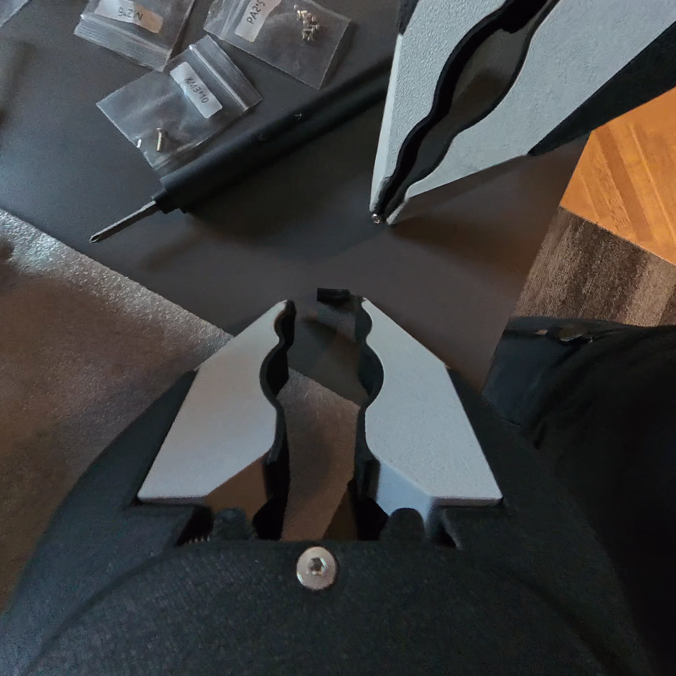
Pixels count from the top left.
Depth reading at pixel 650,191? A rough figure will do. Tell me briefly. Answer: Roughly 54 inches.
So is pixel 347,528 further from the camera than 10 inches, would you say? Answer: No
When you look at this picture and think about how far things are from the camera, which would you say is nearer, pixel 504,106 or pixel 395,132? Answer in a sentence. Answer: Pixel 504,106 is closer to the camera.
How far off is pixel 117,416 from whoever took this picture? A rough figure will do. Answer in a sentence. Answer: It's roughly 6 inches from the lens.
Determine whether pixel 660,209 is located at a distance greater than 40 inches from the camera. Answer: Yes
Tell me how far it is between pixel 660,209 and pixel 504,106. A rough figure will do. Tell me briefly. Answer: Looks like 71 inches.
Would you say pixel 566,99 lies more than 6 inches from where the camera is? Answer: No
